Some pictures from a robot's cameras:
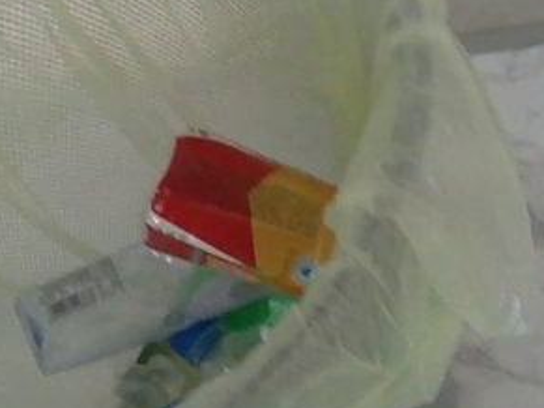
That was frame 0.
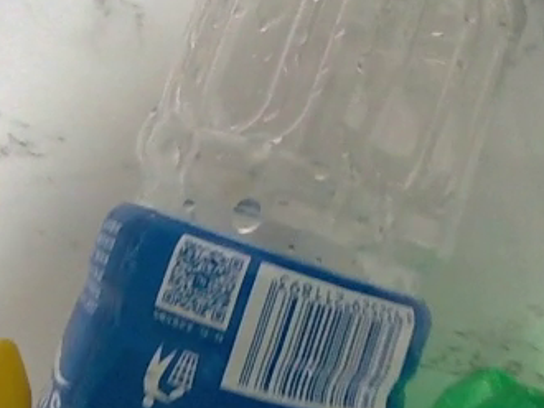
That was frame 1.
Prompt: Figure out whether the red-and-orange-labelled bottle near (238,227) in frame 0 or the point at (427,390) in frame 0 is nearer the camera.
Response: The point at (427,390) in frame 0

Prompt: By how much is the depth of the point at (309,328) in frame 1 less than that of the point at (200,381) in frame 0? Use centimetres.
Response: 33.2 cm

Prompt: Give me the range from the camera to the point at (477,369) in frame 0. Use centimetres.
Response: 44.2 cm

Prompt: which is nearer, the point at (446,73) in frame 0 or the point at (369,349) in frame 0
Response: The point at (369,349) in frame 0

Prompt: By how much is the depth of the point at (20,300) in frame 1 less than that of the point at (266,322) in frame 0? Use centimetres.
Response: 28.0 cm

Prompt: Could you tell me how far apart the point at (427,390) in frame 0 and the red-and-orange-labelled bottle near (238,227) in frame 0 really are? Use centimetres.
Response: 11.7 cm

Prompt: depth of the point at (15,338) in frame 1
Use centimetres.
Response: 14.9 cm

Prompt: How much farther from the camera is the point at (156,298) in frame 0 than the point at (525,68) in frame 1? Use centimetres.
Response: 21.8 cm

